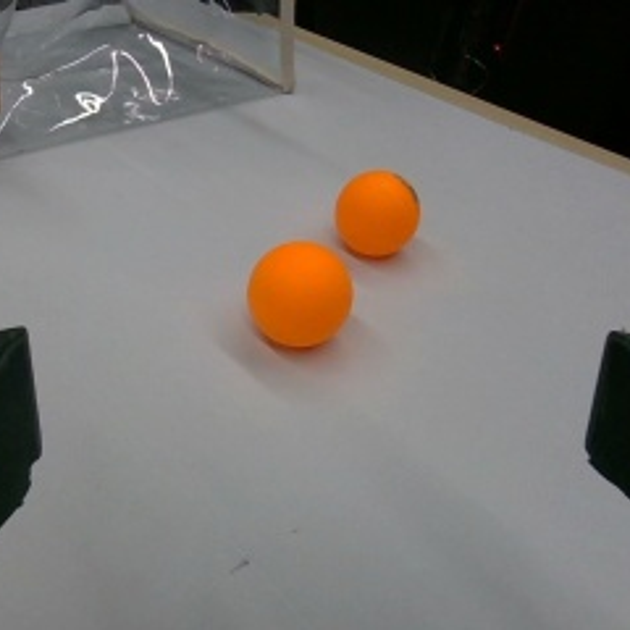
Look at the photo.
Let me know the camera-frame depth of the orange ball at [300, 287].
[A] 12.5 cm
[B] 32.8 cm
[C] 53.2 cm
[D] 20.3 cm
[D] 20.3 cm
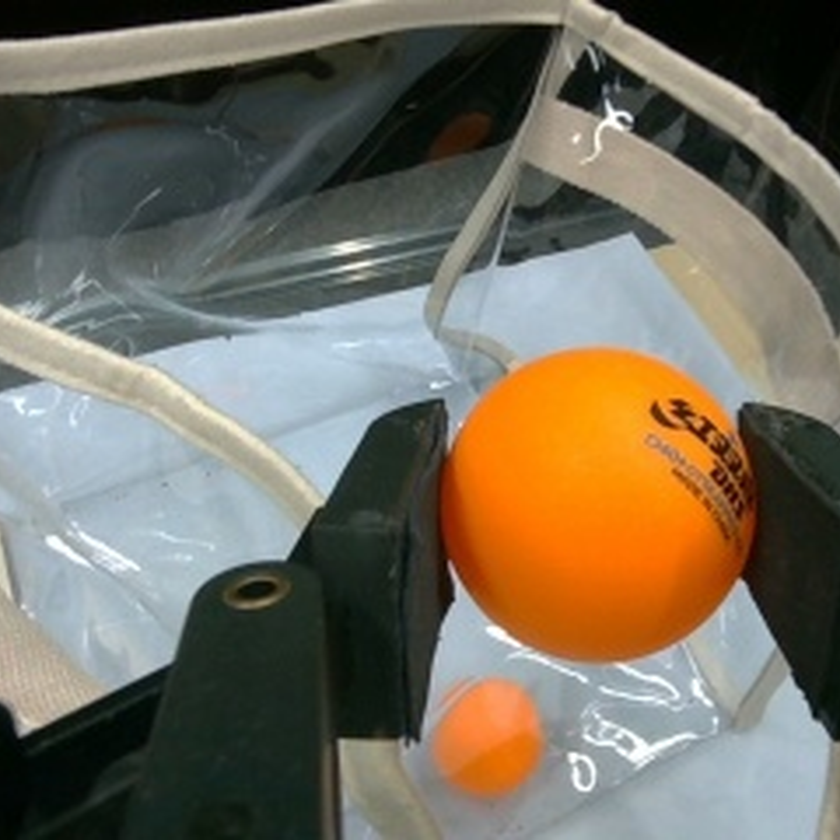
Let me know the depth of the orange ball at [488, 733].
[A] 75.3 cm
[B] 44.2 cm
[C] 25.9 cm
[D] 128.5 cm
[C] 25.9 cm
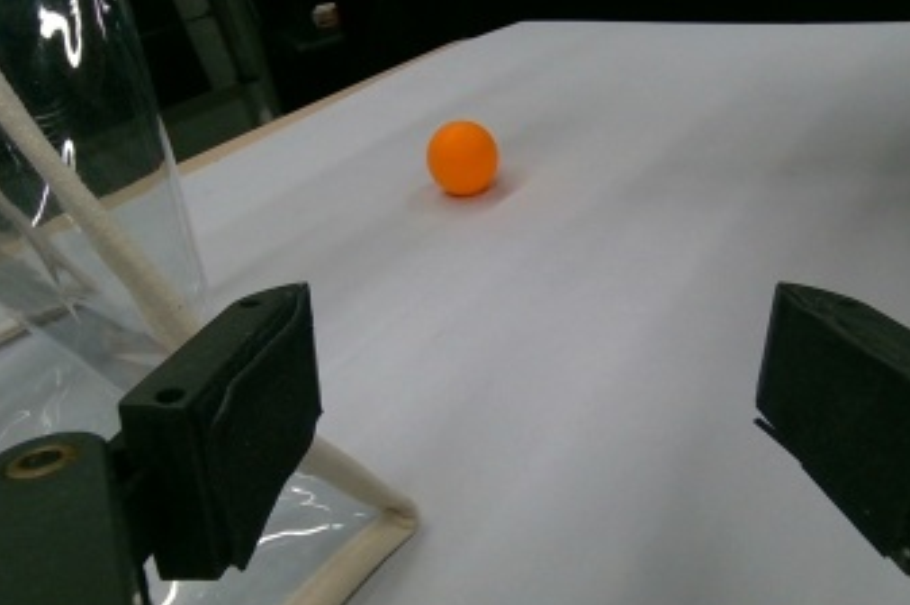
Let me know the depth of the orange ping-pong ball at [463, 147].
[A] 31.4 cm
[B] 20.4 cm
[A] 31.4 cm
